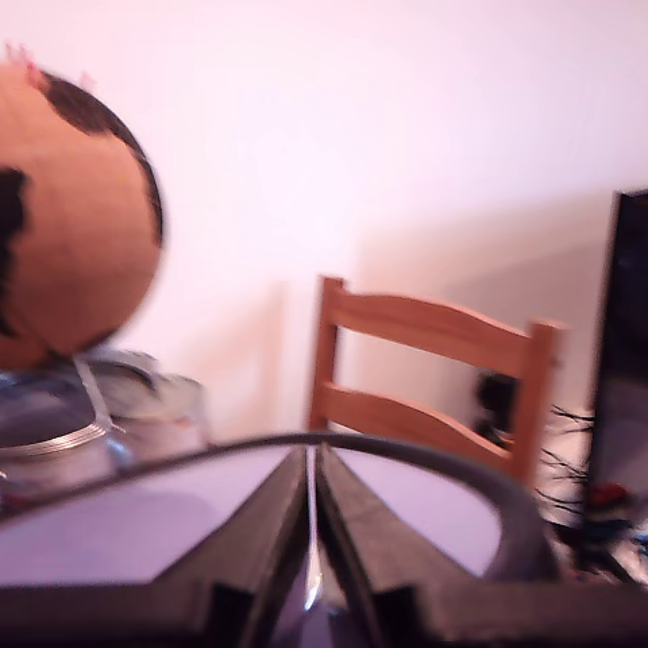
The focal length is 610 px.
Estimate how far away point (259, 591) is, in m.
0.08
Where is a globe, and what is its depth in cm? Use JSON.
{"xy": [8, 219], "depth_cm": 42.9}
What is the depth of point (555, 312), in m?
1.30
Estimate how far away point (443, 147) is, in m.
0.97
